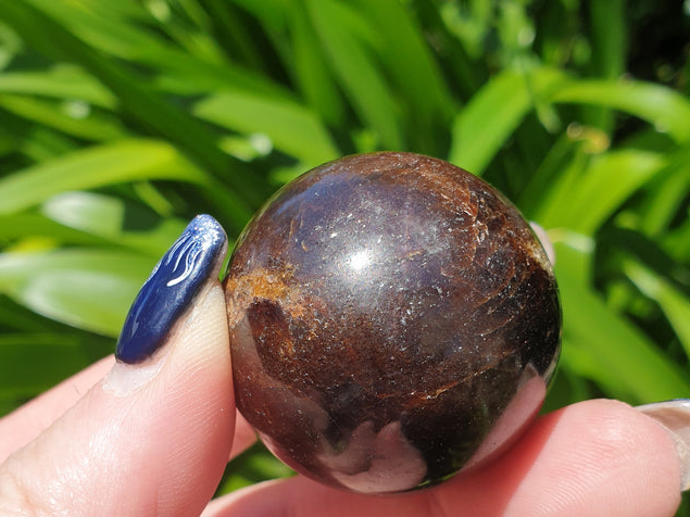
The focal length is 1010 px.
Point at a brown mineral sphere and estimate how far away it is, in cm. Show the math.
Location: (389, 323)
Endpoints: (349, 486), (433, 159)
Span in pixels = sqrt((433 - 349)^2 + (486 - 159)^2) = 338 px
True span ≈ 3.8 cm
Depth = focal length * true span / span in pixels = 1010 * 3.8 / 338 = 11.4 cm
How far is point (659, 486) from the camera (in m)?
0.13
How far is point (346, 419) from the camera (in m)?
0.11
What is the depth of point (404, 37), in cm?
21.0
